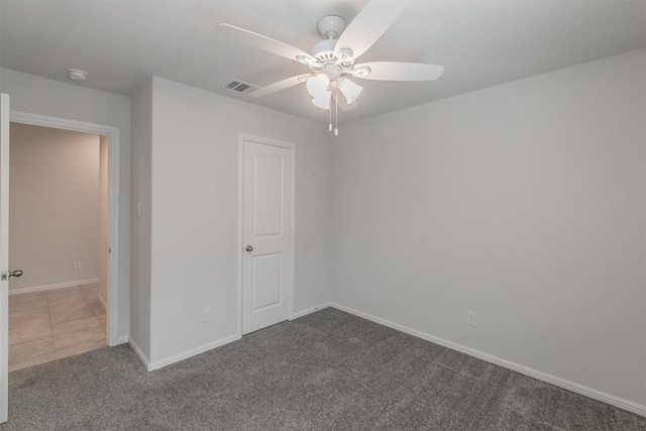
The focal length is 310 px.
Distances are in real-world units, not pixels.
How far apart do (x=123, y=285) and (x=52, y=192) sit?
305cm

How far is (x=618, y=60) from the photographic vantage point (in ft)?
6.94

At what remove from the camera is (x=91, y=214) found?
16.8ft

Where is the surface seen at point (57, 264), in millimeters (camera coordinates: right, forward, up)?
(-4165, 4789, -774)

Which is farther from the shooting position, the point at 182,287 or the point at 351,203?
the point at 351,203

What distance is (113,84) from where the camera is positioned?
2660mm

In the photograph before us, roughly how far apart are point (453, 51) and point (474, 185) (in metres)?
1.23

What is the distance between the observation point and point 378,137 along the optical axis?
3.57 metres

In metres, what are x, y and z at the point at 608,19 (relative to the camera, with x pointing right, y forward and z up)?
(1.60, 1.72, 1.10)

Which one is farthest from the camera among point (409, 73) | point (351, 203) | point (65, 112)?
point (351, 203)

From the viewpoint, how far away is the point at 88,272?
5.09 m

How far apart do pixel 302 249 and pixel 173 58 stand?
2373 millimetres

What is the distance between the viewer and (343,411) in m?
2.08

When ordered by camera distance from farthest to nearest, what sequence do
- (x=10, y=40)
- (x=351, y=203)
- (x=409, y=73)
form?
(x=351, y=203)
(x=10, y=40)
(x=409, y=73)

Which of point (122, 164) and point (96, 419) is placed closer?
point (96, 419)

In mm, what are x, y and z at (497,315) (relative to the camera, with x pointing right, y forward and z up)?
(1538, 2701, -883)

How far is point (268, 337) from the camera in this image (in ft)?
10.4

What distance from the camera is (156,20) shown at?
176cm

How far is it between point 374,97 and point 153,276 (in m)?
2.55

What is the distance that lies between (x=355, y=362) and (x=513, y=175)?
2111 mm

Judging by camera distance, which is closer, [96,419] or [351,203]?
[96,419]

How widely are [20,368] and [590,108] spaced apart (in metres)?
4.91

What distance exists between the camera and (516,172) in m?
2.58
